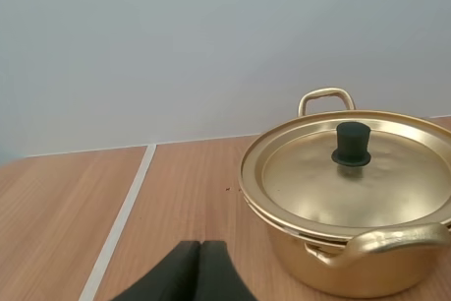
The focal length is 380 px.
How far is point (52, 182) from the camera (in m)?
0.457
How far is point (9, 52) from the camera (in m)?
0.447
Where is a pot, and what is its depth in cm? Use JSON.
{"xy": [364, 196], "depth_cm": 24.4}
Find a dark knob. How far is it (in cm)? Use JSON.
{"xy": [352, 133], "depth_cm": 26.2}
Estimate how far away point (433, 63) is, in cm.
44.6
